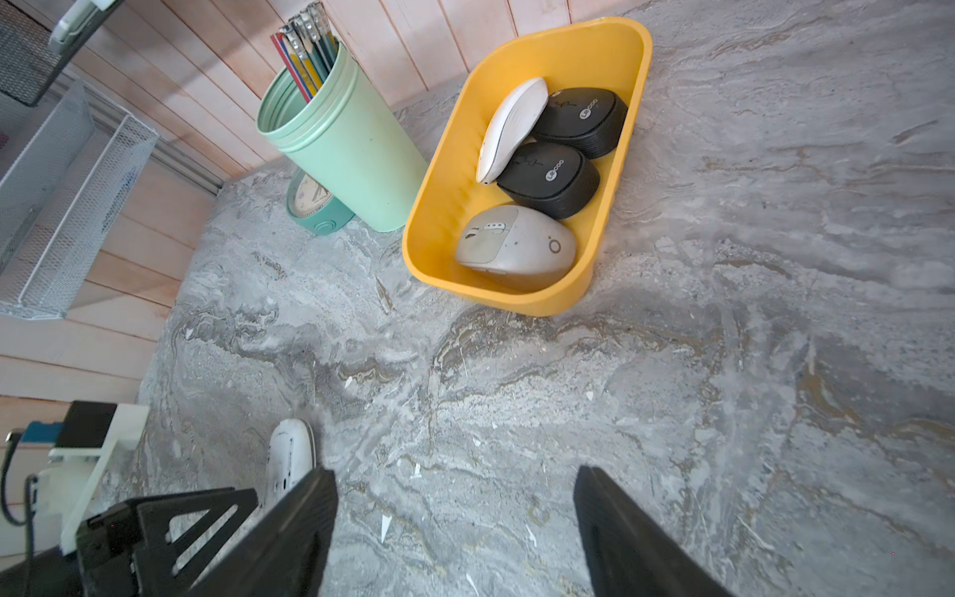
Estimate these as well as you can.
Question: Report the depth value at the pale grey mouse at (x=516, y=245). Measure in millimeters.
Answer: Looks like 270 millimeters.

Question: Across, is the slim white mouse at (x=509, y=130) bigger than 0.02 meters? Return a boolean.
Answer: True

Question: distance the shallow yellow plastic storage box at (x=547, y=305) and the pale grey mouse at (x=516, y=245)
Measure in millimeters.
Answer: About 58 millimeters apart.

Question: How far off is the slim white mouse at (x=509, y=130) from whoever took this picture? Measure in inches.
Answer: The depth is 12.3 inches.

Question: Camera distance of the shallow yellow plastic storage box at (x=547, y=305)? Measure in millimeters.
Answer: The depth is 236 millimeters.

